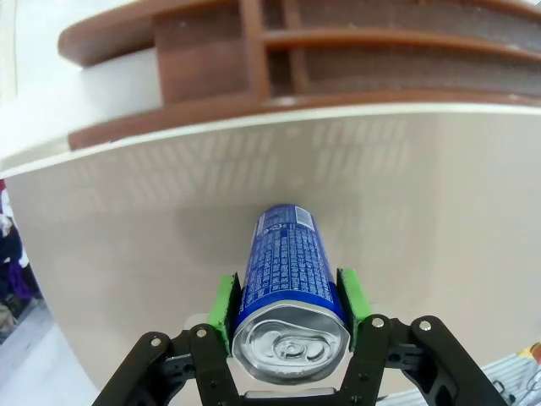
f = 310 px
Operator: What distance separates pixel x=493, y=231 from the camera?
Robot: 25.5 centimeters
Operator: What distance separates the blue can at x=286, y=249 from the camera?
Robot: 15.3 centimeters
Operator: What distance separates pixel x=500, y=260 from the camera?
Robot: 26.7 centimeters
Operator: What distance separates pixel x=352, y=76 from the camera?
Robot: 20.9 centimeters
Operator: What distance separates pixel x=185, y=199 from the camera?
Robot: 24.1 centimeters
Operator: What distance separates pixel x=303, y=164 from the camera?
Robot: 23.4 centimeters
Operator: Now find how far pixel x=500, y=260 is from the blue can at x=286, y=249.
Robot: 27.1 centimeters
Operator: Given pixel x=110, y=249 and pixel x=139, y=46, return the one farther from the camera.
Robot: Pixel x=110, y=249
